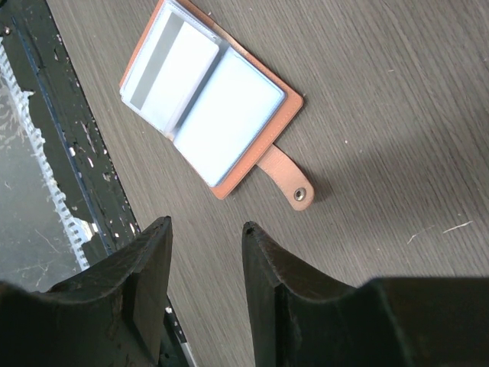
Is the gripper going to be short of the card holder @ x=224, y=160 even after moving 52 mm in the direction it points?
Yep.
Identify whether the card holder @ x=224, y=160 is left or right of the gripper in the image.
right
